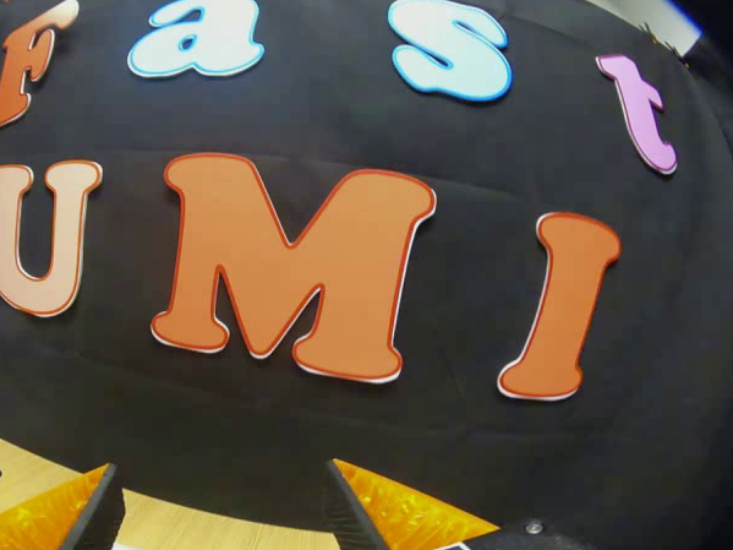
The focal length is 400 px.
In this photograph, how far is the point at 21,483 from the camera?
0.411m

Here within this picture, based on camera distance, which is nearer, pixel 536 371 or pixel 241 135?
pixel 241 135

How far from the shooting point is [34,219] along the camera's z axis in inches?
17.06

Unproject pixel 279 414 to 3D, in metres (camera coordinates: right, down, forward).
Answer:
(-0.108, 0.215, 0.493)

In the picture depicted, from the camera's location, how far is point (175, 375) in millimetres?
474

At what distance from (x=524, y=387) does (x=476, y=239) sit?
9.44 inches

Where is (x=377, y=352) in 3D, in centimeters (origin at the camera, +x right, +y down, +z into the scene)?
(1.7, 10.7, 48.5)

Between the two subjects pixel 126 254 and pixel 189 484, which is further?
pixel 189 484

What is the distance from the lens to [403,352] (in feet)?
1.604

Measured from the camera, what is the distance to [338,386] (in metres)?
0.491

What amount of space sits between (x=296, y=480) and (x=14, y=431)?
1.879 ft

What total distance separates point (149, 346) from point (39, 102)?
50.7 centimetres

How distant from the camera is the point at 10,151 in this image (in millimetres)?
421

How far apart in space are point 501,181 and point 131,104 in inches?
20.13

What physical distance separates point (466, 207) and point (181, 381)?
459 millimetres

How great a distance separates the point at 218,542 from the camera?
481 mm

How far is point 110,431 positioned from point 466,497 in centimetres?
61.2

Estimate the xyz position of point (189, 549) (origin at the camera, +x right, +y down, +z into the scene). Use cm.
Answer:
(-23.0, 50.1, 43.5)

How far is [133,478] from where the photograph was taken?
0.504m

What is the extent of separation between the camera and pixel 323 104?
45.4 centimetres
